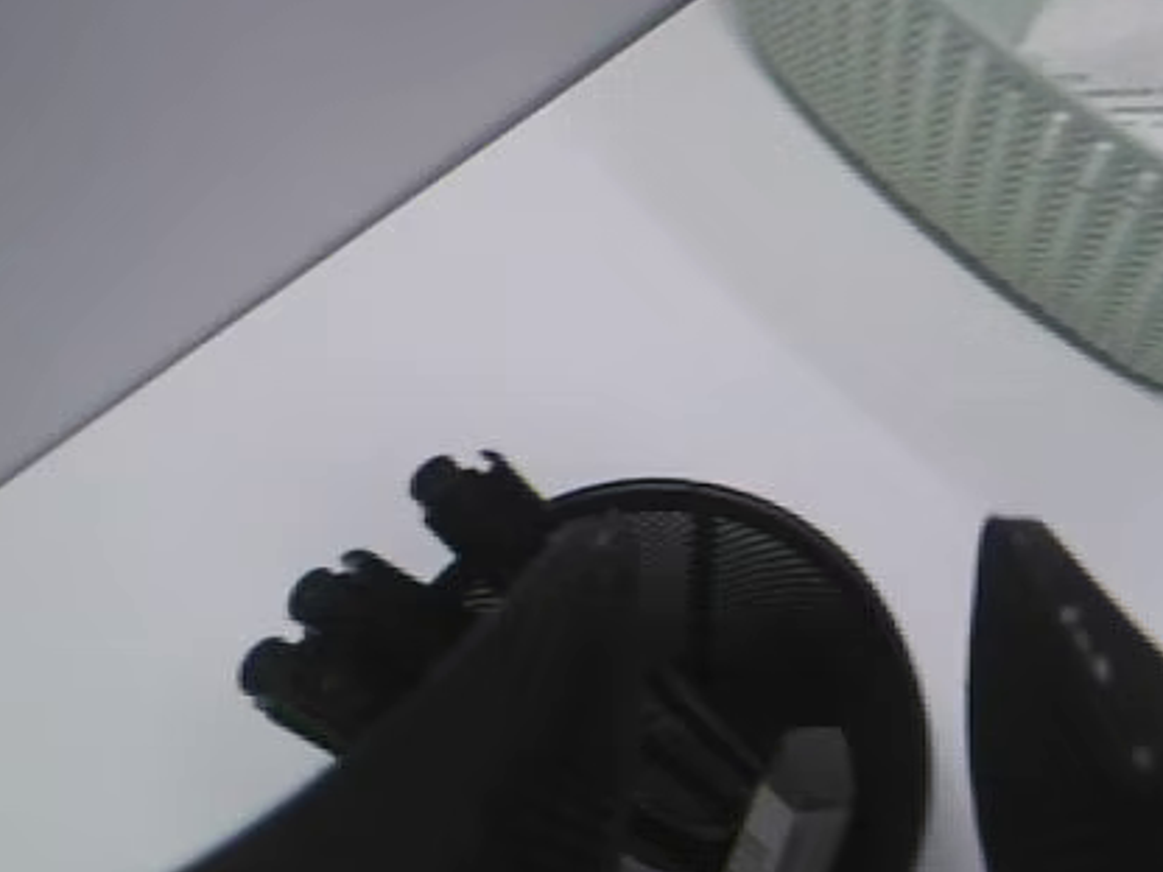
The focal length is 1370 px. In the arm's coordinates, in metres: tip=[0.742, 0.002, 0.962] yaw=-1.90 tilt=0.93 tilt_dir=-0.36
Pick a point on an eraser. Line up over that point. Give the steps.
Eraser: at (775, 859)
Going straight down, the gripper lands at: (770, 832)
Offset right in the picture ≈ 0.001 m
Offset up in the picture ≈ -0.004 m
Picture right, in the arm's axes = (cos(yaw), sin(yaw)) = (cos(-1.90), sin(-1.90)) = (-0.323, -0.946)
Picture up, in the arm's axes = (-sin(yaw), cos(yaw)) = (0.946, -0.323)
Move = offset right × picture right + offset up × picture up = 0.001 × (-0.323, -0.946) + (-0.004) × (0.946, -0.323) = (-0.004, 0.000) m
Goal = tip + move = (0.742, 0.002) + (-0.004, 0.000) = (0.738, 0.002) m
Distance to move = √((-0.004)² + 0.000²) = 0.004 m
Lined up before the move (within 0.02 m)? 0.004 < 0.02, so yes
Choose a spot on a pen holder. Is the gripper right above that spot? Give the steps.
Pen holder: at (845, 607)
Going straight down, the gripper lands at: (770, 832)
Offset right in the picture ≈ 0.011 m
Offset up in the picture ≈ 0.031 m
Picture right, in the arm's axes = (cos(yaw), sin(yaw)) = (cos(-1.90), sin(-1.90)) = (-0.323, -0.946)
Picture up, in the arm's axes = (-sin(yaw), cos(yaw)) = (0.946, -0.323)
Move = offset right × picture right + offset up × picture up = 0.011 × (-0.323, -0.946) + 0.031 × (0.946, -0.323) = (0.026, -0.020) m
Goal = tip + move = (0.742, 0.002) + (0.026, -0.020) = (0.768, -0.018) m
Distance to move = √(0.026² + (-0.020)²) = 0.033 m
Lined up (within 0.02 m)? 0.033 ≥ 0.02, so no
